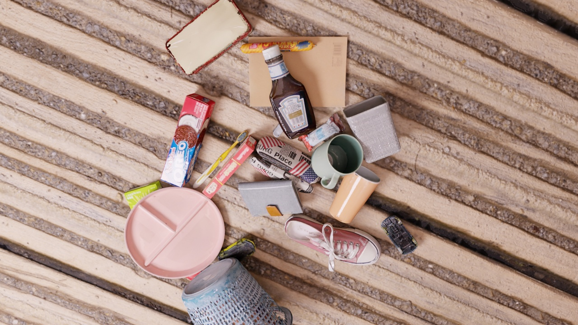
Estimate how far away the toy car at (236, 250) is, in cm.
101.3
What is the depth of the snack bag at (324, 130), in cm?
92.3
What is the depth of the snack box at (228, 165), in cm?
93.1
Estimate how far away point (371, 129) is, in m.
0.840
